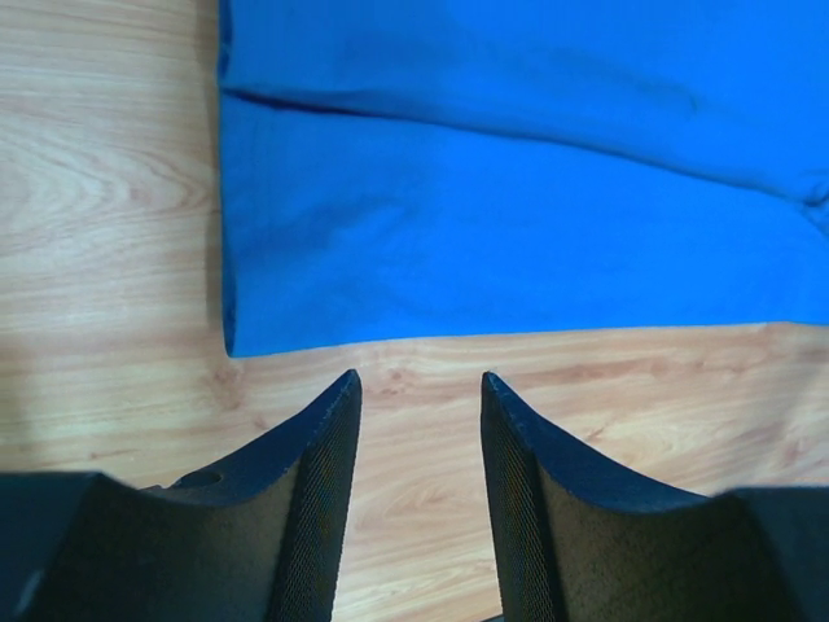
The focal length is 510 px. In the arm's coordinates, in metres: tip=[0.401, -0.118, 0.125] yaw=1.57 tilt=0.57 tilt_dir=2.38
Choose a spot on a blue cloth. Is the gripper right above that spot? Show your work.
Blue cloth: pixel (447, 167)
Going straight down, the gripper lands at: (329, 266)
Gap right in the image ≈ 0.060 m
Gap up in the image ≈ 0.041 m
Image right, in the arm's axes = (cos(yaw), sin(yaw)) = (cos(1.57), sin(1.57)) = (0.001, 1.000)
Image up, in the arm's axes = (-sin(yaw), cos(yaw)) = (-1.000, 0.001)
Move = gap right * image right + gap up * image up = 0.060 * (0.001, 1.000) + 0.041 * (-1.000, 0.001) = (-0.041, 0.060) m
Target = tip + move = (0.401, -0.118) + (-0.041, 0.060) = (0.360, -0.058) m
Distance to move = sqrt((-0.041)^2 + 0.060^2) = 0.073 m
Lined up (within 0.02 m)? 0.073 >= 0.02, so no
